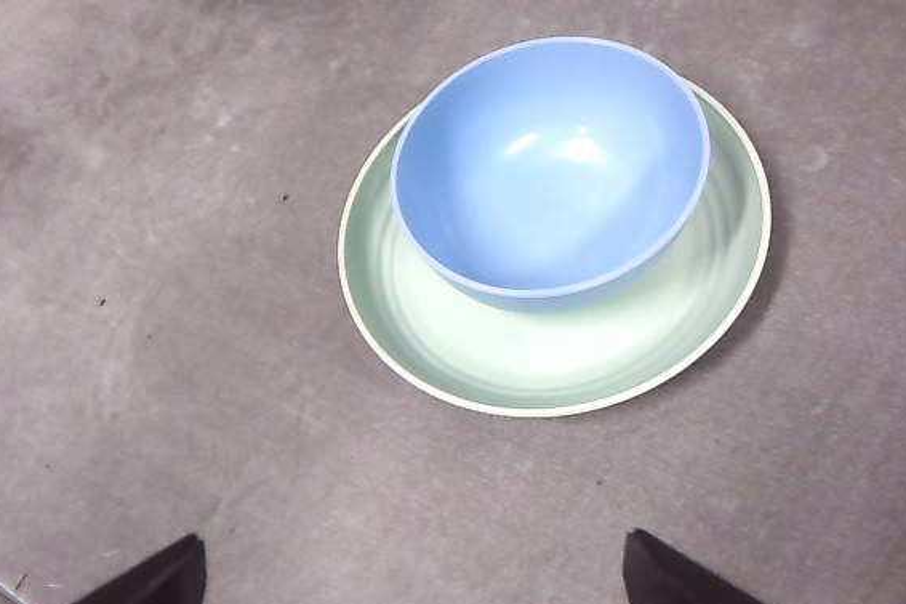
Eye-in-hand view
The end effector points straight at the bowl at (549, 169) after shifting 0.07 m to the right and 0.04 m up.
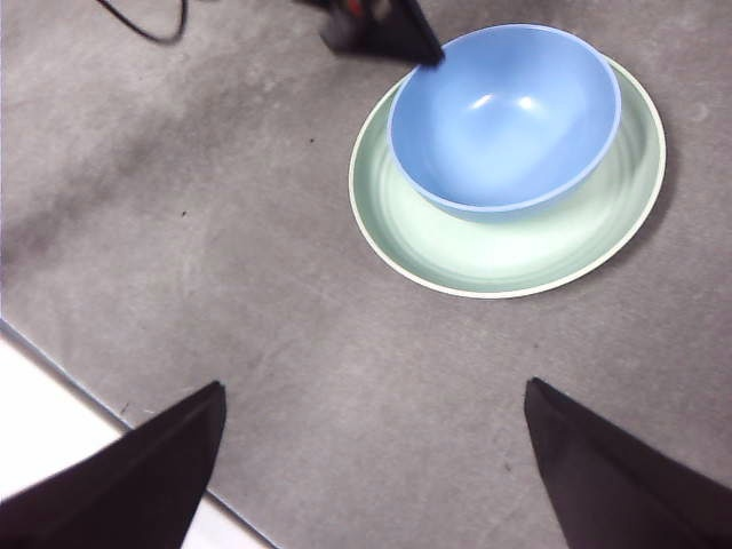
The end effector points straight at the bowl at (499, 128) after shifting 0.09 m to the right and 0.03 m up.
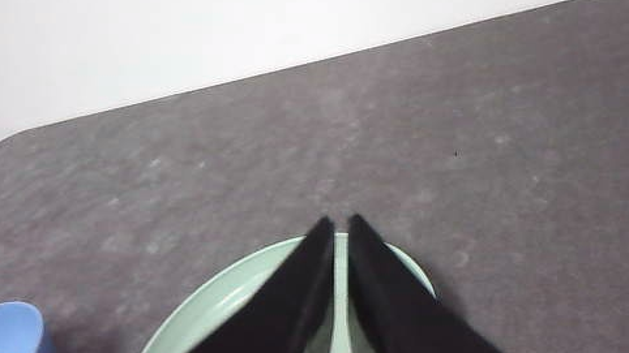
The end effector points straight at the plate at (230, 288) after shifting 0.08 m to the left and 0.21 m down.
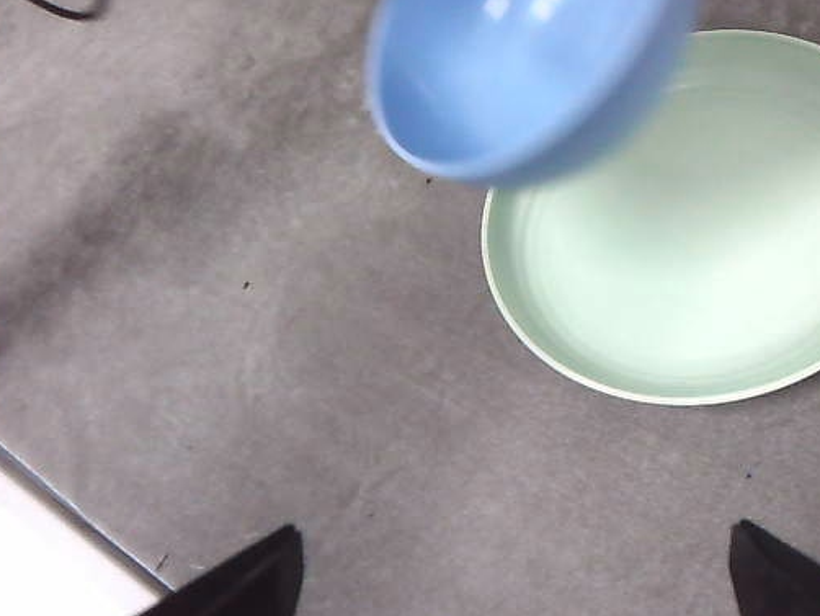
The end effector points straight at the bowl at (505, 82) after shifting 0.01 m to the left and 0.07 m up.
